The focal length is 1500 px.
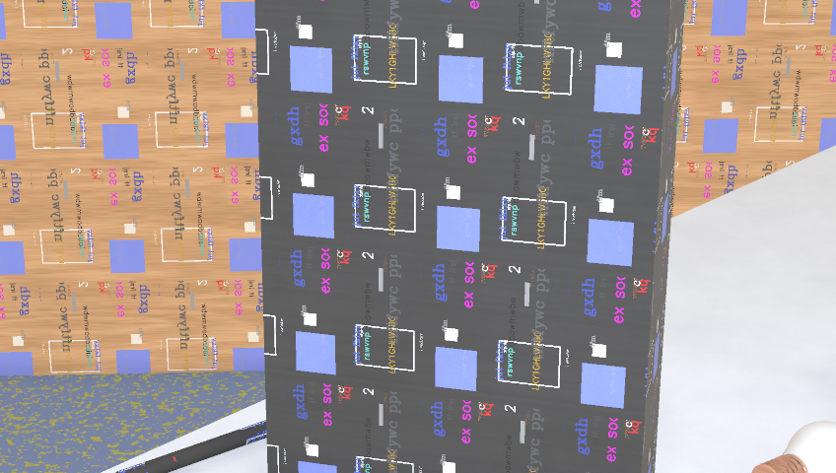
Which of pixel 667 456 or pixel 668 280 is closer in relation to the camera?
pixel 667 456

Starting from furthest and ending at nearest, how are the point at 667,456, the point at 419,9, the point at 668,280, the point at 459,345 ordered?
the point at 668,280 → the point at 667,456 → the point at 459,345 → the point at 419,9

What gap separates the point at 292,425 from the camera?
24.29 inches

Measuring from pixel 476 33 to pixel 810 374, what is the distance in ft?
1.007

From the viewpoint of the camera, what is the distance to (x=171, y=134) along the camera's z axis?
112.30 inches

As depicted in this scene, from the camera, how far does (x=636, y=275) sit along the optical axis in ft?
1.832

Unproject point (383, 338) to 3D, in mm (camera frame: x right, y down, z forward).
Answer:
(-13, 40, 594)

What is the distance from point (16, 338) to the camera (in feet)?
9.726

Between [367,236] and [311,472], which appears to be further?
[311,472]

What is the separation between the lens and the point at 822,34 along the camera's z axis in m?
2.872

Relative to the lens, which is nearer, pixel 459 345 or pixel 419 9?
pixel 419 9

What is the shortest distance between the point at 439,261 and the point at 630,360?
0.082m

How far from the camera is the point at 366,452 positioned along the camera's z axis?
61.2cm

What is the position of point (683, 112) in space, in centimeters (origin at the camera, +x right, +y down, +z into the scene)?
(51.5, -24.0, 290.4)

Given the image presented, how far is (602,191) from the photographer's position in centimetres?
55.2

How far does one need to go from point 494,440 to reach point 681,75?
7.763 ft

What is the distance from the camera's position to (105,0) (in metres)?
2.764

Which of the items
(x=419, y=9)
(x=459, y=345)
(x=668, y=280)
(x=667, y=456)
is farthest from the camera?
(x=668, y=280)

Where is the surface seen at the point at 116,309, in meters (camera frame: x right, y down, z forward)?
(-0.595, 0.145, 2.959)

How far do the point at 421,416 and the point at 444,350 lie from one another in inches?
1.22

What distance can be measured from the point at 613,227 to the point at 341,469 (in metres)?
0.157

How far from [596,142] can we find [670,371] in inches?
9.46

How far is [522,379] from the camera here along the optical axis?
1.915 ft
